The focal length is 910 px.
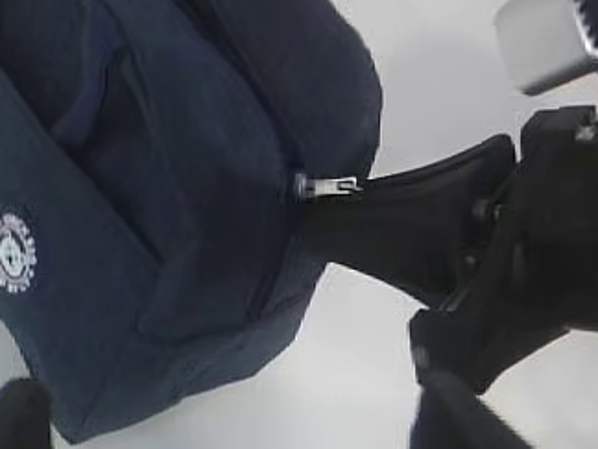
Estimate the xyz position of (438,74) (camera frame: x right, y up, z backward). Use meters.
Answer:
(0.100, 0.108, -0.664)

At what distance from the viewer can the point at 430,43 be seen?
0.681 m

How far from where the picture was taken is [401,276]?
12.11 inches

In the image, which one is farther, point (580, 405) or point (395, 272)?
point (580, 405)

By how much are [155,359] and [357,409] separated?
0.170 meters

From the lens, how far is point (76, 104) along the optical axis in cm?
31.9

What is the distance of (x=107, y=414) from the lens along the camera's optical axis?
0.364 metres

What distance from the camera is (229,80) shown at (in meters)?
0.304

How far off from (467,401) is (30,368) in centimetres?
32.0

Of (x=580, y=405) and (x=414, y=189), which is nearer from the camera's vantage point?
(x=414, y=189)

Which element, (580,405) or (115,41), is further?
(580,405)

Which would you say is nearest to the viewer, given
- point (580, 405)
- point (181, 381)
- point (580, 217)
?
point (580, 217)

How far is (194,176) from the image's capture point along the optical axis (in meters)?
0.297

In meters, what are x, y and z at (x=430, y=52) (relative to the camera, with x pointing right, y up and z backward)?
(0.096, 0.126, -0.674)

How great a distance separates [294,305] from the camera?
0.360m

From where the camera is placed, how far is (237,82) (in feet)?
1.000

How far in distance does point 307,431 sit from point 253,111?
20.9 cm

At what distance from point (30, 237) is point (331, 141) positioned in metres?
0.129

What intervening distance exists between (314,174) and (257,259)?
0.117ft

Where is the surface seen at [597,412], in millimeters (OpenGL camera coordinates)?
(168, -107, -540)

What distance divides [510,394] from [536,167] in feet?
0.854

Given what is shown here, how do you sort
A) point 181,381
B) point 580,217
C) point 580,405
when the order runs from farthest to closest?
point 580,405, point 181,381, point 580,217

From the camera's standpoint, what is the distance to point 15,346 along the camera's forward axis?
417mm
